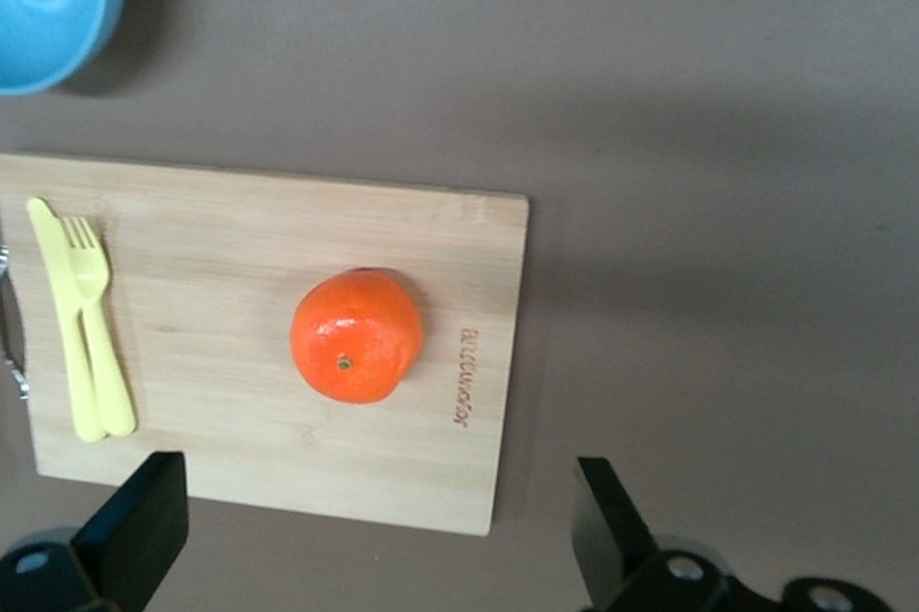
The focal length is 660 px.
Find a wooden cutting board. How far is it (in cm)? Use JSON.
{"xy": [214, 424], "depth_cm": 44.9}
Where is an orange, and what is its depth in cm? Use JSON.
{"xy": [358, 336], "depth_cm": 35.5}
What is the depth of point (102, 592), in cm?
11.6
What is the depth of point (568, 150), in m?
0.378
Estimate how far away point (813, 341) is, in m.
0.399
